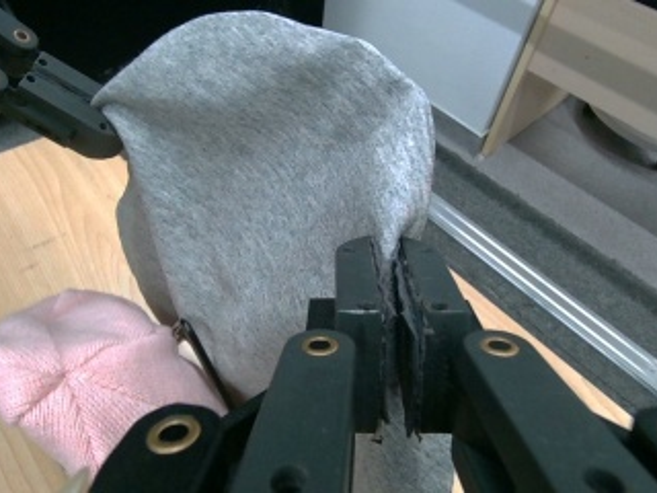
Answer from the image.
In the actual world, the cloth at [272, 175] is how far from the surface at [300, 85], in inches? 1.3 in
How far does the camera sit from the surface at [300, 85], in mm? 140 mm
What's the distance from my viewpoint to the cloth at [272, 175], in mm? 160 mm
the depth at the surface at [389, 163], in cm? 12.1 cm
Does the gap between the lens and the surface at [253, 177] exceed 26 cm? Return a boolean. false
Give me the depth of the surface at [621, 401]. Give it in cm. 98.0 cm
